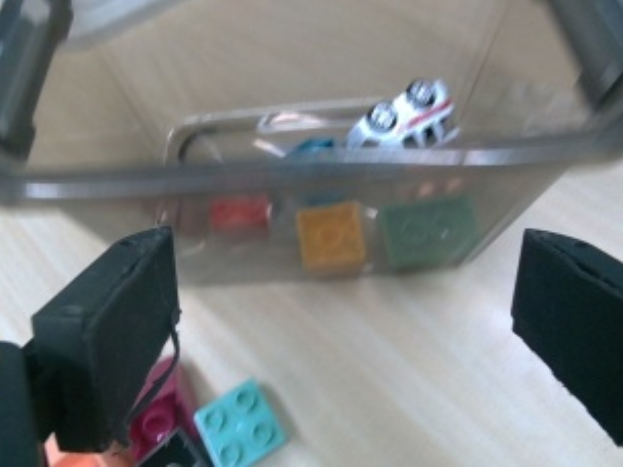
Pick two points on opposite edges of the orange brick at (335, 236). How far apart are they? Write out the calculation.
Real size ≈ 2.7 cm
Endpoints: (301, 242), (362, 233)
Size in the image = sqrt((362 - 301)^2 + (242 - 233)^2) = 62 px
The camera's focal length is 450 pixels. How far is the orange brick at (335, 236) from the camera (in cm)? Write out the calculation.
Depth = focal length * real size / size in the image = 450 * 2.7 / 62 = 19.6 cm
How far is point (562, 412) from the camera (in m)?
0.210
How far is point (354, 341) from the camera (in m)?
0.233
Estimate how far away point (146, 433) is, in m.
0.199
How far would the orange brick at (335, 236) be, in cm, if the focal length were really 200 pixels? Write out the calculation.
Depth = focal length * real size / size in the image = 200 * 2.7 / 62 = 8.7 cm
